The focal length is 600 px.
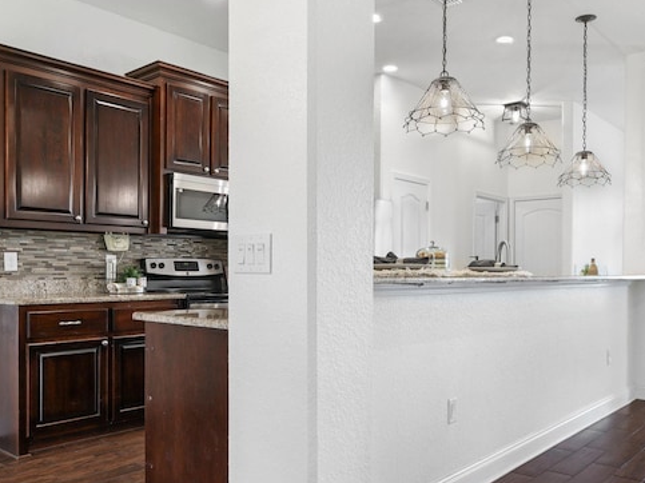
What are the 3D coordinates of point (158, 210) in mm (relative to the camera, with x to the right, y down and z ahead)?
(-1173, -224, 4302)

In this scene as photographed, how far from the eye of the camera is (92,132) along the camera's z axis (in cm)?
397

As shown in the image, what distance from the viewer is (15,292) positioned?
3.76 meters

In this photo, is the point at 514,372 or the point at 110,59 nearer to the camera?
the point at 514,372

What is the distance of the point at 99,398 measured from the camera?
11.9ft

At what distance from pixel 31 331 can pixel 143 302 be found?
716 mm

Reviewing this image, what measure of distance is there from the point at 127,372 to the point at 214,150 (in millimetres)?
1791

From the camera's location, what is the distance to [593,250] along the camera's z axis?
740 centimetres

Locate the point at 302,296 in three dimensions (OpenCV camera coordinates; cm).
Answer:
(-5, 15, 159)

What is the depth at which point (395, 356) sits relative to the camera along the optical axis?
7.58 feet

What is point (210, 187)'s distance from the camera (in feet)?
15.0

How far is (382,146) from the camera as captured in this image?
5754 mm

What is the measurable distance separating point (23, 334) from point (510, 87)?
518 cm

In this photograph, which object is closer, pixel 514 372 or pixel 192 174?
pixel 514 372

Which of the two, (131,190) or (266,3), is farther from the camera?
(131,190)

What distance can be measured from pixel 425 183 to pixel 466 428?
4.06 m

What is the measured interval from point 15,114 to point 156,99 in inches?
39.3

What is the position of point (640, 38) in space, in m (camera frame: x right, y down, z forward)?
(2.58, -1.66, 4.83)

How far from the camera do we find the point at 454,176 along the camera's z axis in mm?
7020

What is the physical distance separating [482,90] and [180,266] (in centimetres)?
378

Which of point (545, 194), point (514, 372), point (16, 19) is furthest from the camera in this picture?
point (545, 194)

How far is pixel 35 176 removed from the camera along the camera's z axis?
3.68 m

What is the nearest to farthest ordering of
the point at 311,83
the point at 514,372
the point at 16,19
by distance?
the point at 311,83 < the point at 514,372 < the point at 16,19
